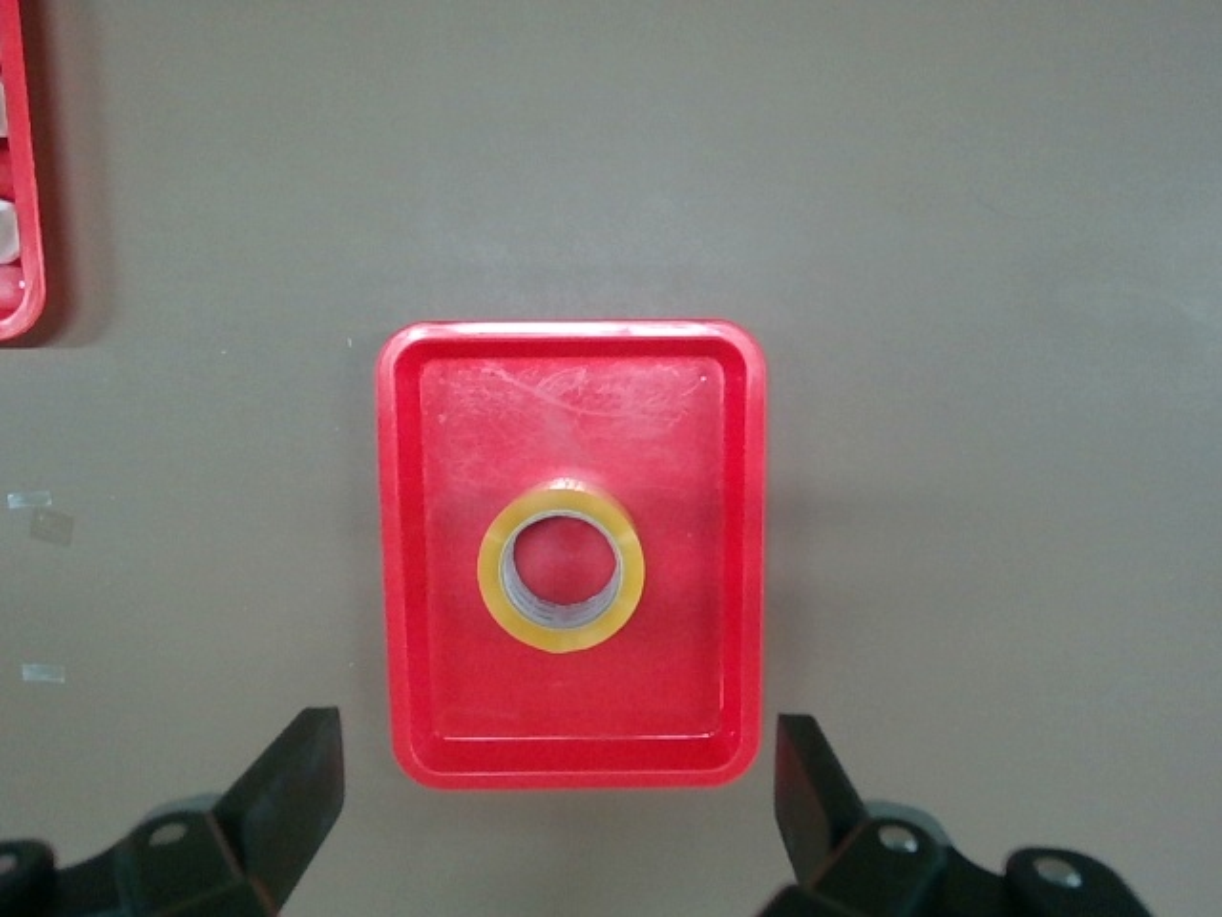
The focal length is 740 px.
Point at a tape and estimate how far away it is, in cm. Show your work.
Pixel: (545, 625)
Endpoints: (524, 493), (598, 642)
Size in pixels = √((598 - 524)² + (642 - 493)²) = 166 px
Real size ≈ 11.3 cm
Depth = focal length × real size / size in pixels = 740 × 11.3 / 166 = 50.4 cm
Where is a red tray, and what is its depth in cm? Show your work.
Pixel: (642, 411)
Endpoints: (570, 323), (570, 786)
Size in pixels = 786 - 323 = 463 px
Real size ≈ 33.5 cm
Depth = focal length × real size / size in pixels = 740 × 33.5 / 463 = 53.5 cm
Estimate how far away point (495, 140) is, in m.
0.51
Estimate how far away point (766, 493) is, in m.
0.54
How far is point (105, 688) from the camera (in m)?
0.55
